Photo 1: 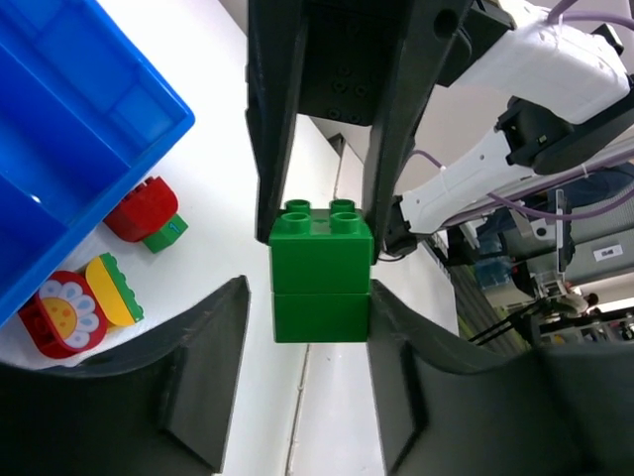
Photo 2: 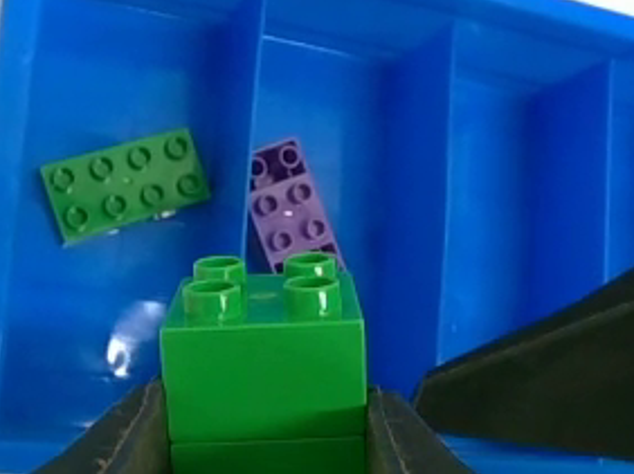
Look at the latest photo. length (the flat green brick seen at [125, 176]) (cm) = 6.2
